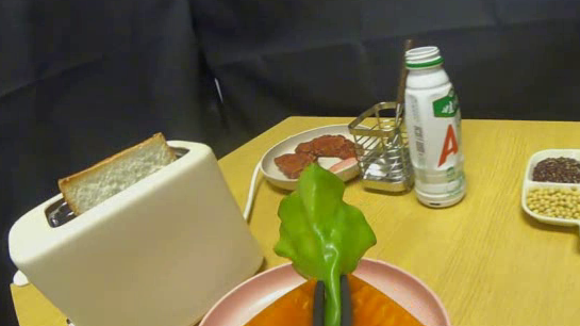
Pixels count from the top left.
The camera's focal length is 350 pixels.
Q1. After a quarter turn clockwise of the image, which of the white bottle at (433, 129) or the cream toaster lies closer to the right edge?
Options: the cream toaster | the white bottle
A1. the white bottle

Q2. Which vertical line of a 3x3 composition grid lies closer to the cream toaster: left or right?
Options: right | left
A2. left

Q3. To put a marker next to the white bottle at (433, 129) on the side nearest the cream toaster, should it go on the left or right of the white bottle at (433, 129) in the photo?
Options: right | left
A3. left

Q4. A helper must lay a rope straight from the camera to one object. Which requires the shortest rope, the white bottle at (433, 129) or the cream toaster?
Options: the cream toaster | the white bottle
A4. the cream toaster

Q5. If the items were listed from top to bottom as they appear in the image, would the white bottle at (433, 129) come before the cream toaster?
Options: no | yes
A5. yes

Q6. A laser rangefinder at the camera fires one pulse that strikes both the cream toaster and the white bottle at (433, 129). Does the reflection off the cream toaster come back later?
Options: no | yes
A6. no

